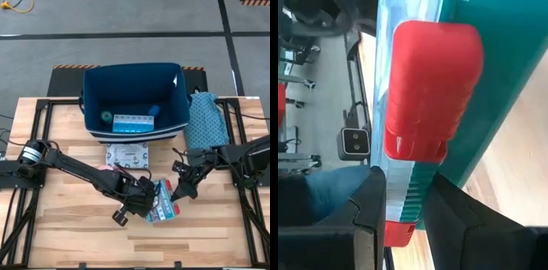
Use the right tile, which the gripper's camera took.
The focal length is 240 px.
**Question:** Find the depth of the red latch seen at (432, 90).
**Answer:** 55 mm

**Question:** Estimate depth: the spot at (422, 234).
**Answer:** 301 mm

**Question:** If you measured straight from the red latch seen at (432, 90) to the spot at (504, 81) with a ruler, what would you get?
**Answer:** 25 mm

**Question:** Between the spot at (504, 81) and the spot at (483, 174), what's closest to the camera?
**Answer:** the spot at (504, 81)

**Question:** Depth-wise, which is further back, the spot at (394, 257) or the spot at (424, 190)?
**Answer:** the spot at (394, 257)

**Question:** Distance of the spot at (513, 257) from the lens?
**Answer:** 45 mm

